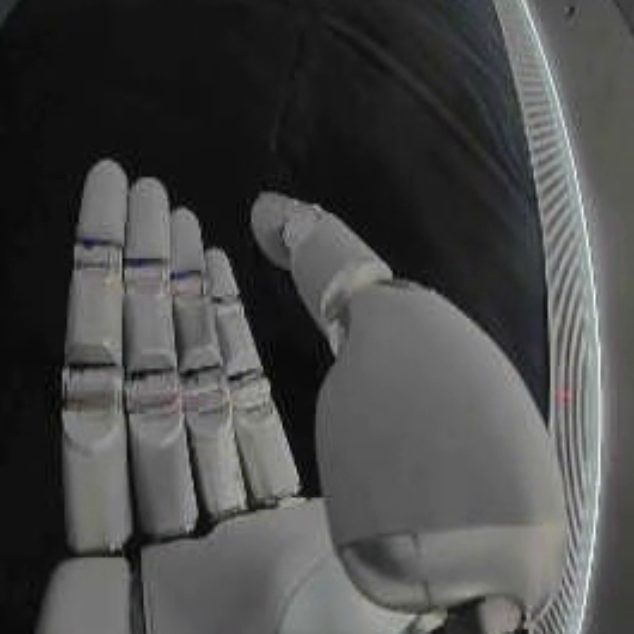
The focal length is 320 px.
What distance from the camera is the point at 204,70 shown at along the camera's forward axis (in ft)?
1.83

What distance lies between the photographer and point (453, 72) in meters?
0.99

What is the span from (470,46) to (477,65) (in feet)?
0.28

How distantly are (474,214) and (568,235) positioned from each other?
1.854 feet

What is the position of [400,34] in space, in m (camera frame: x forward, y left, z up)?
(0.883, -0.278, 0.734)

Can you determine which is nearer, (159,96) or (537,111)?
(159,96)

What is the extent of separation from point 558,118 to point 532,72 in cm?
25.8

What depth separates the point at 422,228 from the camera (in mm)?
786

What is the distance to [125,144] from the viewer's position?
0.47m

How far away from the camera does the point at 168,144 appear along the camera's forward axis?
51.1 cm

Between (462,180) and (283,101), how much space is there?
1.912 feet

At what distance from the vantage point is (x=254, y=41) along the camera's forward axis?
2.048ft

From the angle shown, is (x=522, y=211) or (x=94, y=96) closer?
(x=94, y=96)

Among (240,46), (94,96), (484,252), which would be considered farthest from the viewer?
(484,252)

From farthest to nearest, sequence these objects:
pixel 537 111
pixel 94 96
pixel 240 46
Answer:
pixel 537 111 → pixel 240 46 → pixel 94 96

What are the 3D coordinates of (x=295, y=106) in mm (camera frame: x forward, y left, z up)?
(653, 45, 370)

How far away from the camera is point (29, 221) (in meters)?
0.37

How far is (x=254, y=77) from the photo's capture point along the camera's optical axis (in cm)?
61.2

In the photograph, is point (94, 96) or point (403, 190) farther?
point (403, 190)

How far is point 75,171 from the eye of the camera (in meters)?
0.42

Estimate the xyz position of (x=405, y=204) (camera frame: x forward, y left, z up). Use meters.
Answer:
(0.768, -0.220, 0.223)

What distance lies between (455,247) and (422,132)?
0.28m

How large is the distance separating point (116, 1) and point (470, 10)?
1530 mm
